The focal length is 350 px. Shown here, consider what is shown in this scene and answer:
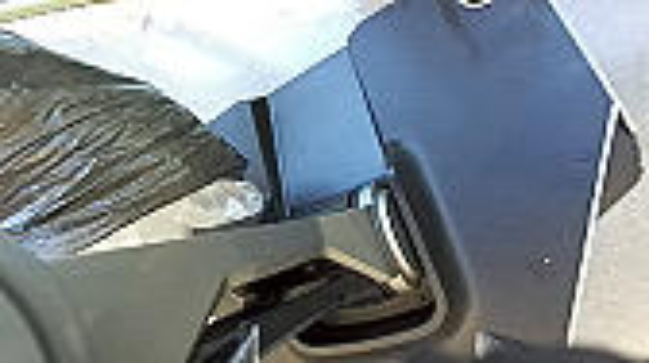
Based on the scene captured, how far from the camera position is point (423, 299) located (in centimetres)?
38.4

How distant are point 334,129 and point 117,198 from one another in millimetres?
317

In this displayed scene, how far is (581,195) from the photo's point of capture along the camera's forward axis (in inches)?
13.54

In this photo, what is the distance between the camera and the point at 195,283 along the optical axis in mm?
167

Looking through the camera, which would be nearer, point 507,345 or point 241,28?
point 507,345

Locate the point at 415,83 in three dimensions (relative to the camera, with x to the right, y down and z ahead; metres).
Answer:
(0.116, -0.125, 0.443)

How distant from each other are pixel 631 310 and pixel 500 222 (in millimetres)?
340

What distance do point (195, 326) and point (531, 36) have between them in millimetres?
425

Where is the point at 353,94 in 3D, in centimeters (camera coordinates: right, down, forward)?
(4.3, -12.8, 51.2)

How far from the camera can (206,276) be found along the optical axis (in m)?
0.17

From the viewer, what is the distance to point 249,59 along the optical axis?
0.89 m

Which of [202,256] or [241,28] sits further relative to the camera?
[241,28]

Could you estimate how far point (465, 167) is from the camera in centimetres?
39.9

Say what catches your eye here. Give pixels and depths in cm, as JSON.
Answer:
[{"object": "bag", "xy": [106, 144], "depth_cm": 29.5}]

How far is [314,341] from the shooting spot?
1.313 ft

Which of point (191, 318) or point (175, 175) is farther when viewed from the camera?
point (175, 175)

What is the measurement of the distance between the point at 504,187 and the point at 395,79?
0.19 m

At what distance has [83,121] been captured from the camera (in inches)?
11.48
